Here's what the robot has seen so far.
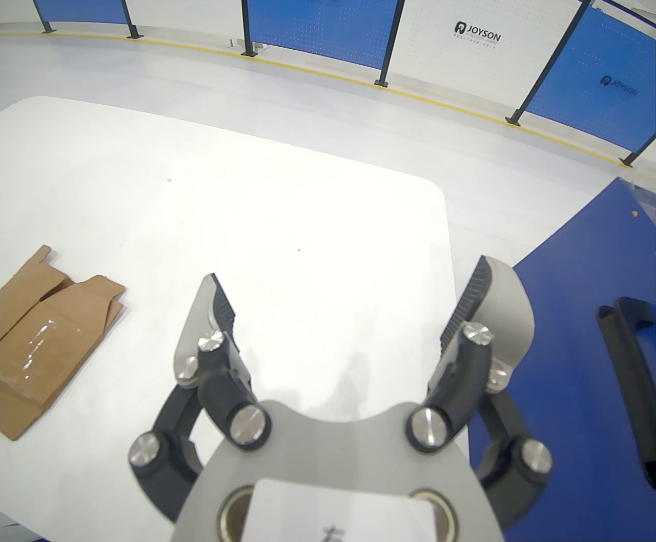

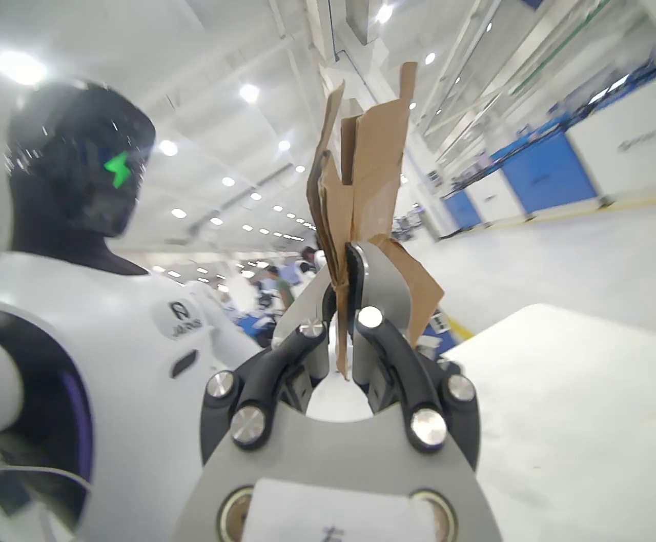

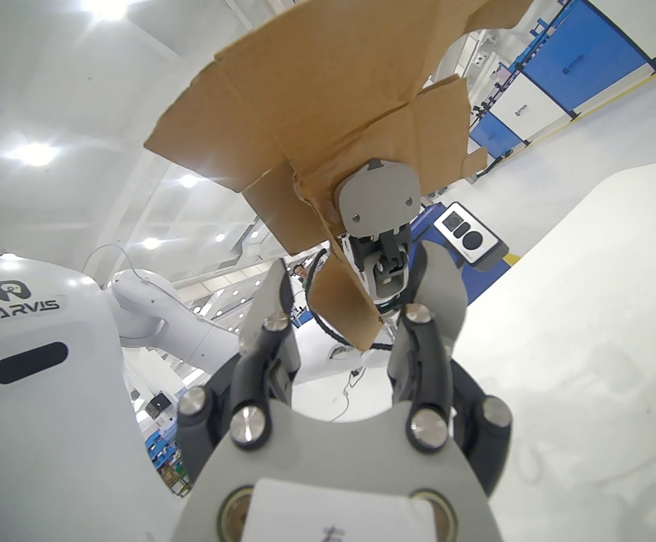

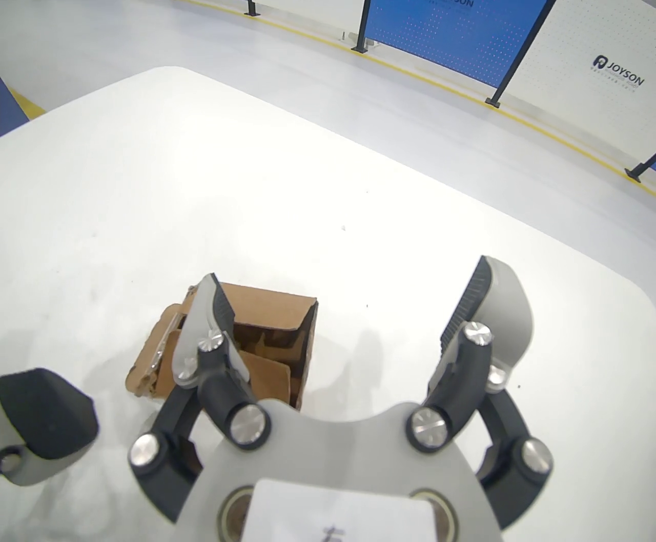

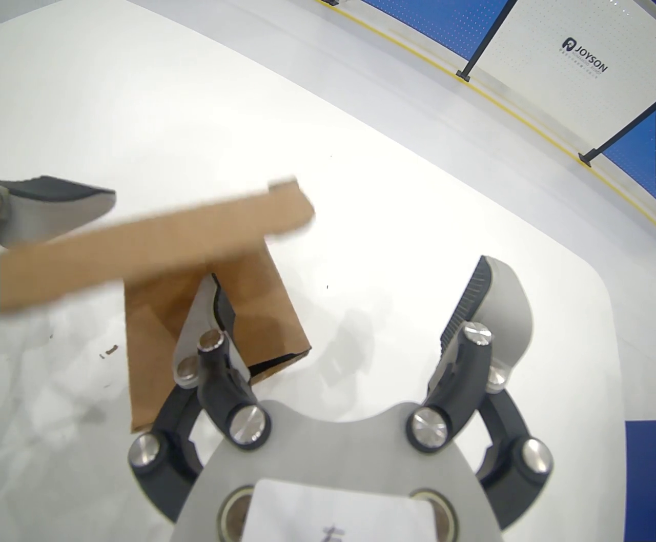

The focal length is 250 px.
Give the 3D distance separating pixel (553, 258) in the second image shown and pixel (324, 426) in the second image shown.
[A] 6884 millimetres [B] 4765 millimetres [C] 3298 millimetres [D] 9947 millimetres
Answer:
C
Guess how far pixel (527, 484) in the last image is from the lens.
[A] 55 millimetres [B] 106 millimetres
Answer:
A
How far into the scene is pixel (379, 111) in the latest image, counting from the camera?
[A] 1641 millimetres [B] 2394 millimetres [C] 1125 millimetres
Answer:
A
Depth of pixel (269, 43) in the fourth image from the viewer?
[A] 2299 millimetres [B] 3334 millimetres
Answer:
A
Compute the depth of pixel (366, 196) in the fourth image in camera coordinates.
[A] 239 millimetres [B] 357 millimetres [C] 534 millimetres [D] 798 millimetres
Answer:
B
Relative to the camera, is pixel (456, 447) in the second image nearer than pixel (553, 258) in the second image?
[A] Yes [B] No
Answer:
A
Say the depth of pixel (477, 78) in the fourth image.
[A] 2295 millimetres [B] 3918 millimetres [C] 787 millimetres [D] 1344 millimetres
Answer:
A
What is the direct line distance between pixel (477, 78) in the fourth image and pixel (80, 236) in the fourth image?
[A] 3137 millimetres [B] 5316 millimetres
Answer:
A
